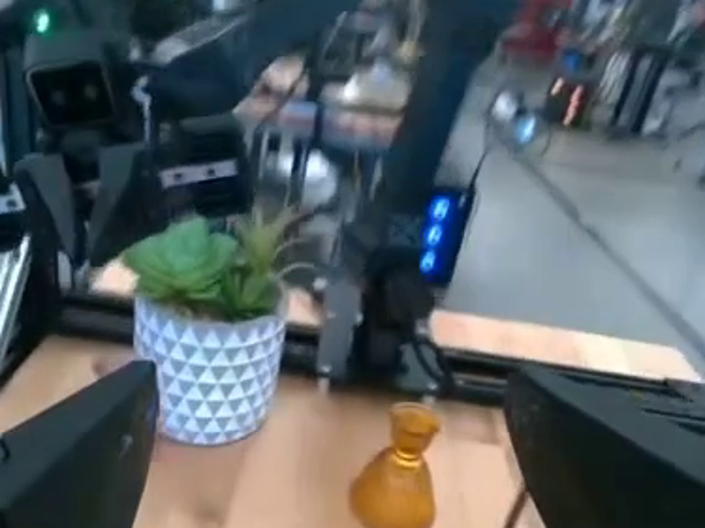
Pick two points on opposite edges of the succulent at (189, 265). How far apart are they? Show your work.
True span ≈ 12.1 cm
Opposite edges: (126, 265), (275, 265)
Apparent span = 275 - 126 = 149 px
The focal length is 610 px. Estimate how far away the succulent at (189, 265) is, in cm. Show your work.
Distance = focal length · true span / apparent span = 610 · 12.1 / 149 = 49.5 cm
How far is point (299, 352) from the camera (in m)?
0.628
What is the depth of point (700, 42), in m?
4.725
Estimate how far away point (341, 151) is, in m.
1.761
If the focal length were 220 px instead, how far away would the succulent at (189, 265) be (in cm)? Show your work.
Distance = focal length · true span / apparent span = 220 · 12.1 / 149 = 17.9 cm
